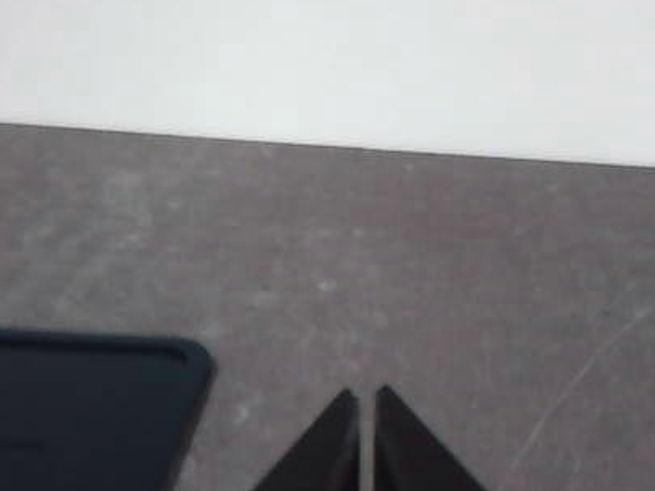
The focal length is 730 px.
Distance (the spot at (288, 28), the spot at (309, 369)) (m) = 0.387
Distance (the spot at (171, 368), the spot at (603, 153)) (m) = 0.495
Distance (the spot at (280, 404), the spot at (637, 33)) (m) = 0.493
more distant of the spot at (603, 153) / the spot at (280, 404) = spot at (603, 153)
more distant: the spot at (309, 369) or the spot at (571, 83) = spot at (571, 83)
the spot at (171, 368) or the spot at (288, 28) in front = spot at (171, 368)
